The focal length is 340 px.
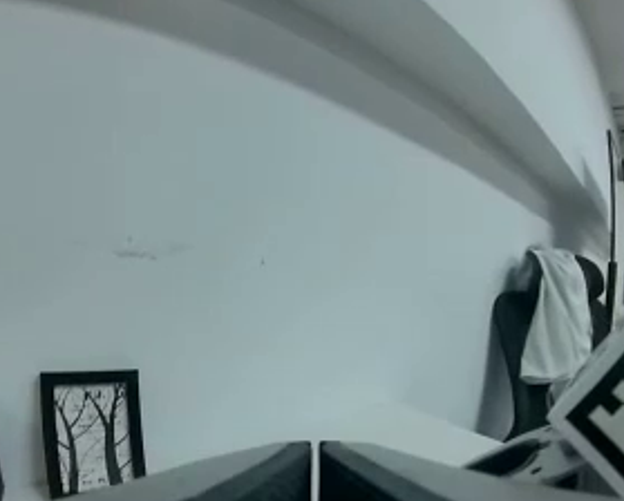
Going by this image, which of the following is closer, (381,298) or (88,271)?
(88,271)

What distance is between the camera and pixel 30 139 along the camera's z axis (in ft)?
0.989

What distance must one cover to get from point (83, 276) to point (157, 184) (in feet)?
0.464

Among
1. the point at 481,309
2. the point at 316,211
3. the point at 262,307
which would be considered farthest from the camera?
the point at 481,309

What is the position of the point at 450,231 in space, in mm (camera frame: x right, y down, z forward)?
(345, -49, 807)

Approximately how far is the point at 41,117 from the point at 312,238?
16.01 inches

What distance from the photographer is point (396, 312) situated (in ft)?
2.250

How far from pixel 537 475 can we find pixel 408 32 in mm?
675

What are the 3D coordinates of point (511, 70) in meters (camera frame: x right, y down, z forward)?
(0.464, -0.426, 0.679)

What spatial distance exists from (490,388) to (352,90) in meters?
1.046

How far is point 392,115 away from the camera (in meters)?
0.661

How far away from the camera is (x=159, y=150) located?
395 millimetres

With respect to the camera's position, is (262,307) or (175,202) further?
(262,307)

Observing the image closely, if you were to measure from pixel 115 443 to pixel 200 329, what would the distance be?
0.178m

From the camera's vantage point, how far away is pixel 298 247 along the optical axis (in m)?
0.527

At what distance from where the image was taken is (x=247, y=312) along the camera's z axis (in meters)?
0.474

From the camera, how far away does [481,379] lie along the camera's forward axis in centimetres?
98.0

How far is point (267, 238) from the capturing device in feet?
1.616

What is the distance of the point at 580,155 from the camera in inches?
45.88

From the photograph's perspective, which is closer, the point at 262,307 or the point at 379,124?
the point at 262,307

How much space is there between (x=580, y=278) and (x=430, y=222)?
67.8 centimetres

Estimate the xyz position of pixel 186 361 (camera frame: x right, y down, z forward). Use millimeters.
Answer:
(-166, 146, 417)

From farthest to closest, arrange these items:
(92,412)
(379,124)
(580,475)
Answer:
1. (379,124)
2. (92,412)
3. (580,475)
